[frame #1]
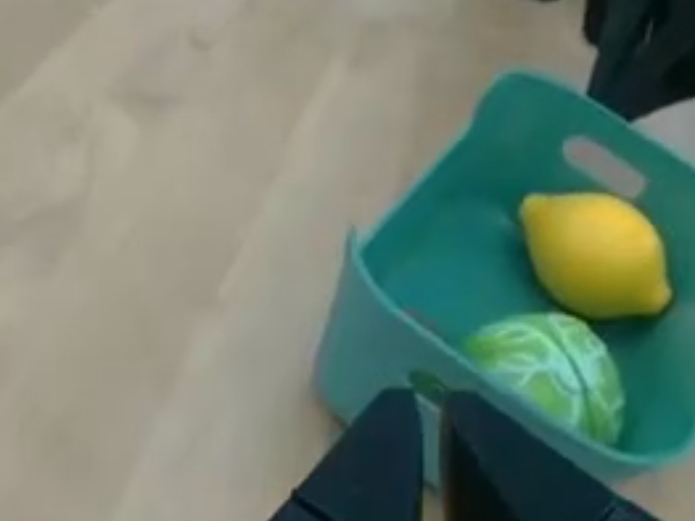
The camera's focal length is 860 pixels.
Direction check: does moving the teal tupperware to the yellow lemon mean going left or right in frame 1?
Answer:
right
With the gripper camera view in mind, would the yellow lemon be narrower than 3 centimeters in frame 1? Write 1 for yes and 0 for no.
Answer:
0
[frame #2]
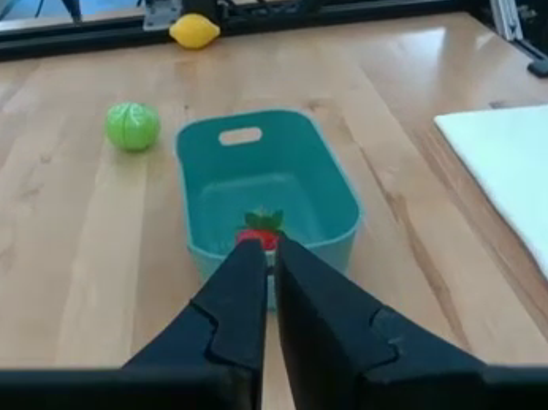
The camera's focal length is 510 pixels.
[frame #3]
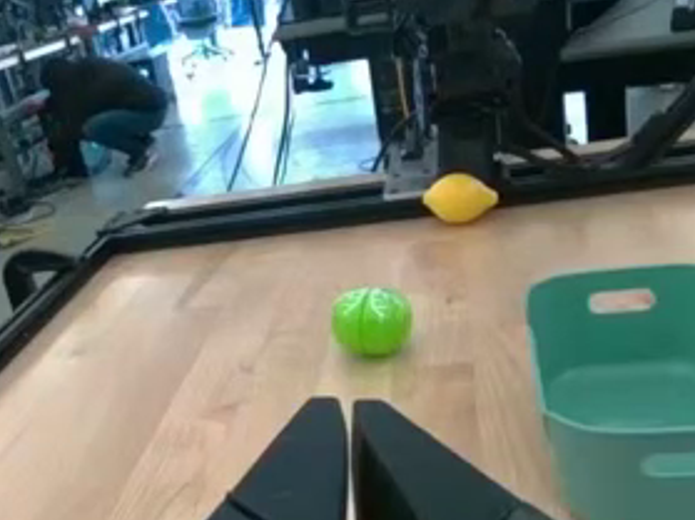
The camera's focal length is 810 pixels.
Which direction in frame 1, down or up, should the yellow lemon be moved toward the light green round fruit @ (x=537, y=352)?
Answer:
down
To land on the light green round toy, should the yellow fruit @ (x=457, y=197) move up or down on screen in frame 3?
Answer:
down
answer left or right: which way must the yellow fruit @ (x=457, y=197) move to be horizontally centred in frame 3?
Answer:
left
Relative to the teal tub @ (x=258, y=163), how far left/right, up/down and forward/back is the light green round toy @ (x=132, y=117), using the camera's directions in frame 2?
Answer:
left by 10.8 centimeters, up by 4.1 centimeters and forward by 4.2 centimeters
